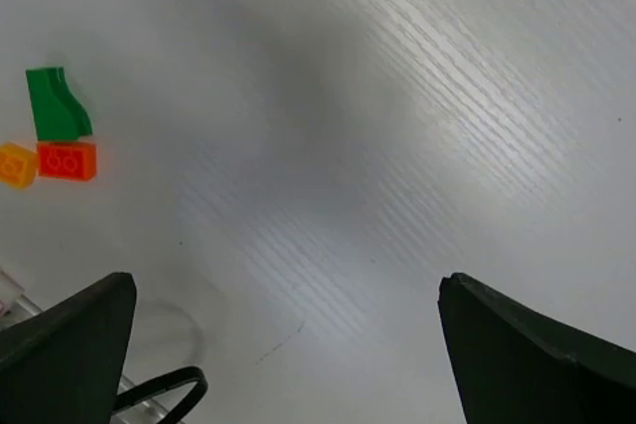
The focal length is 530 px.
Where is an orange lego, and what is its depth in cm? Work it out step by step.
Location: (15, 165)
Edges: (10, 187), (20, 145)
Span in pixels = sqrt((20 - 10)**2 + (187 - 145)**2) = 43 px
Physical span ~ 2.1 cm
Depth = focal length * physical span / span in pixels = 530 * 2.1 / 43 = 25.9 cm
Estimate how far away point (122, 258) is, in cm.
26.7
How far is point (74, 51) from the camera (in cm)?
23.7
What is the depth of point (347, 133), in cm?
23.7
